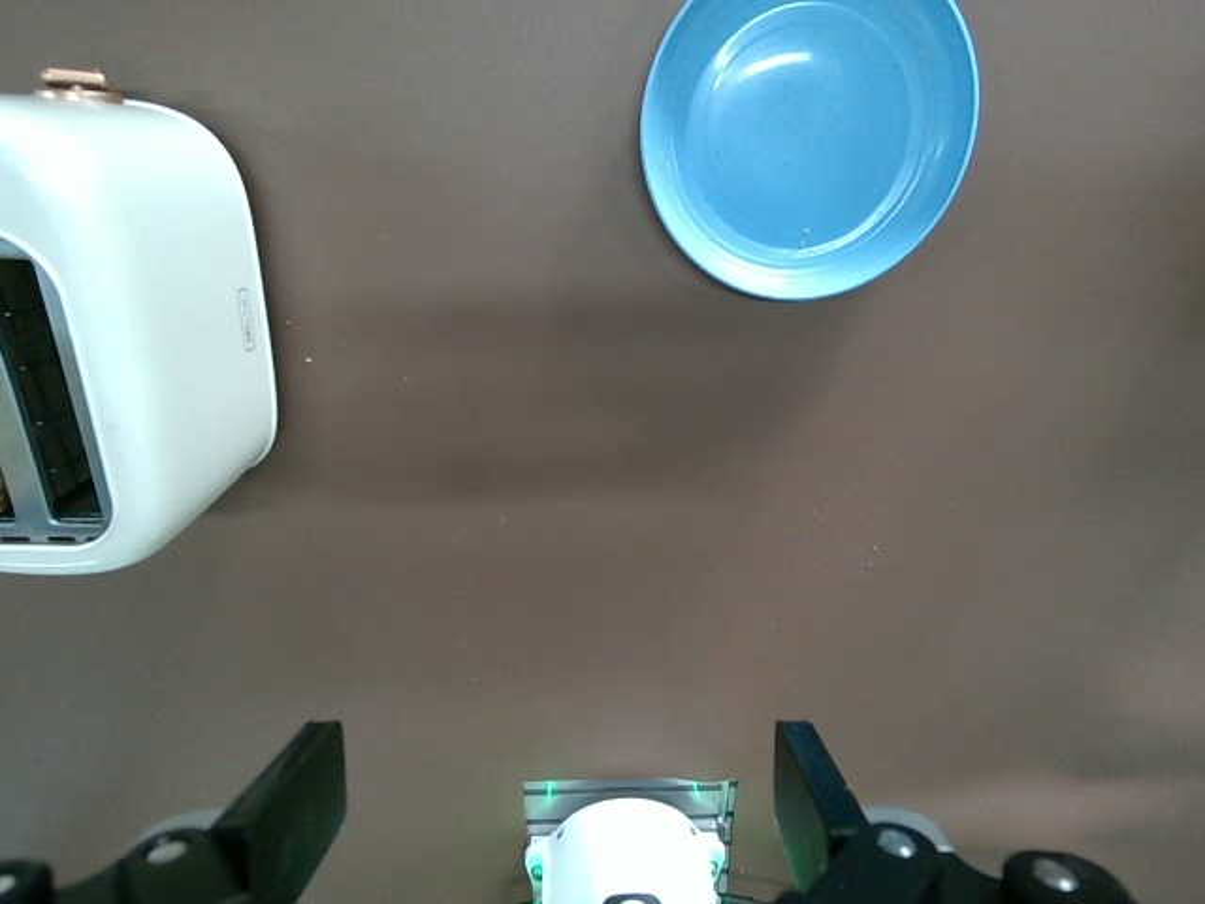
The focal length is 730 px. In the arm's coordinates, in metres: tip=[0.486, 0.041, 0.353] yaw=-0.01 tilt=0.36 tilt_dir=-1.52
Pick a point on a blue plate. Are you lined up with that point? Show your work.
Blue plate: at (810, 127)
Going straight down, the gripper lands at: (579, 323)
Error right in the picture ≈ 0.145 m
Error up in the picture ≈ 0.118 m
Picture right, in the arm's axes = (cos(yaw), sin(yaw)) = (cos(-0.01), sin(-0.01)) = (1.000, -0.010)
Picture up, in the arm's axes = (-sin(yaw), cos(yaw)) = (0.010, 1.000)
Move = error right × picture right + error up × picture up = 0.145 × (1.000, -0.010) + 0.118 × (0.010, 1.000) = (0.146, 0.117) m
New position = tip + move = (0.486, 0.041) + (0.146, 0.117) = (0.632, 0.158) m
Length of the move = √(0.146² + 0.117²) = 0.187 m
Lined up (within 0.02 m)? 0.187 ≥ 0.02, so no
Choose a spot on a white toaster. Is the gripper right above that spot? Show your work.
White toaster: at (136, 349)
Going straight down, the gripper lands at: (579, 323)
Error right in the picture ≈ -0.201 m
Error up in the picture ≈ 0.033 m (as if seen from straight overhead; perspective puts the point's pixel below the landing spot)
Picture right, in the arm's axes = (cos(yaw), sin(yaw)) = (cos(-0.01), sin(-0.01)) = (1.000, -0.010)
Picture up, in the arm's axes = (-sin(yaw), cos(yaw)) = (0.010, 1.000)
Move = error right × picture right + error up × picture up = -0.201 × (1.000, -0.010) + 0.033 × (0.010, 1.000) = (-0.201, 0.035) m
New position = tip + move = (0.486, 0.041) + (-0.201, 0.035) = (0.285, 0.076) m
Length of the move = √((-0.201)² + 0.035²) = 0.204 m
Lined up (within 0.02 m)? 0.204 ≥ 0.02, so no
